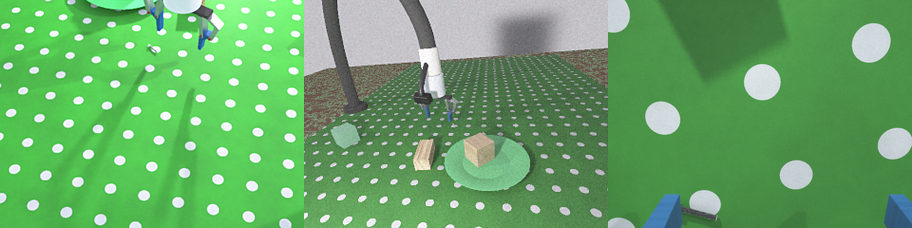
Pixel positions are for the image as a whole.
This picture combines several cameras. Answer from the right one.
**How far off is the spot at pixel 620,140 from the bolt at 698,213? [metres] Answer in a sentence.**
Measured in 3D, the distance from the bolt at 698,213 to the spot at pixel 620,140 is 0.050 m.

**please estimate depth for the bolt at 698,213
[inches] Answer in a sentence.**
From the lens, the bolt at 698,213 is about 5.0 in away.

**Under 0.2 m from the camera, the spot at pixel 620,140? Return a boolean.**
true

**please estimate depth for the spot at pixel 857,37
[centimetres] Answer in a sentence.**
From where the picture was taken, the spot at pixel 857,37 is about 10.6 cm away.

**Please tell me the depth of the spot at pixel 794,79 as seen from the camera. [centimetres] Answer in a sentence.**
Relative to the camera, the spot at pixel 794,79 sits at a depth of 11.1 cm.

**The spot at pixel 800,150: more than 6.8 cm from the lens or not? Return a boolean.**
true

